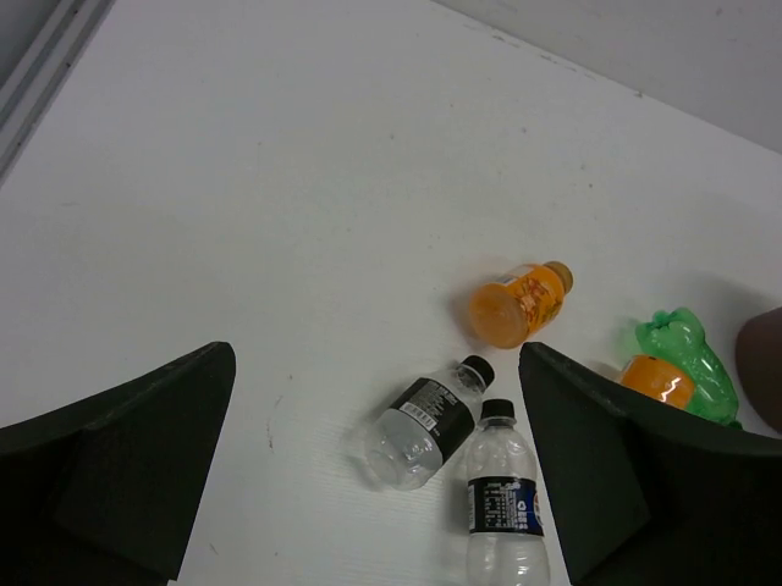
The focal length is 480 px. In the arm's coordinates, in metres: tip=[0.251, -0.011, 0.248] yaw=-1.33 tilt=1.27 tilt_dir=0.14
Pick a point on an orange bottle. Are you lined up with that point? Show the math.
Orange bottle: at (515, 305)
Where the gripper would land, going straight down: (291, 434)
Error right in the picture ≈ 0.172 m
Error up in the picture ≈ 0.103 m
Picture right, in the arm's axes = (cos(yaw), sin(yaw)) = (cos(-1.33), sin(-1.33)) = (0.238, -0.971)
Picture up, in the arm's axes = (-sin(yaw), cos(yaw)) = (0.971, 0.238)
Move = error right * picture right + error up * picture up = 0.172 * (0.238, -0.971) + 0.103 * (0.971, 0.238) = (0.141, -0.142) m
Goal = tip + move = (0.251, -0.011) + (0.141, -0.142) = (0.392, -0.153) m
Distance to move = sqrt(0.141^2 + (-0.142)^2) = 0.200 m
Lined up (within 0.02 m)? 0.200 >= 0.02, so no
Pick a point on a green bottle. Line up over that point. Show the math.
Green bottle: at (675, 336)
Where the gripper would land, going straight down: (291, 434)
Error right in the picture ≈ 0.364 m
Error up in the picture ≈ 0.097 m
Picture right, in the arm's axes = (cos(yaw), sin(yaw)) = (cos(-1.33), sin(-1.33)) = (0.238, -0.971)
Picture up, in the arm's axes = (-sin(yaw), cos(yaw)) = (0.971, 0.238)
Move = error right * picture right + error up * picture up = 0.364 * (0.238, -0.971) + 0.097 * (0.971, 0.238) = (0.181, -0.330) m
Goal = tip + move = (0.251, -0.011) + (0.181, -0.330) = (0.432, -0.341) m
Distance to move = sqrt(0.181^2 + (-0.330)^2) = 0.376 m
Lined up before moving (within 0.02 m)? 0.376 >= 0.02, so no
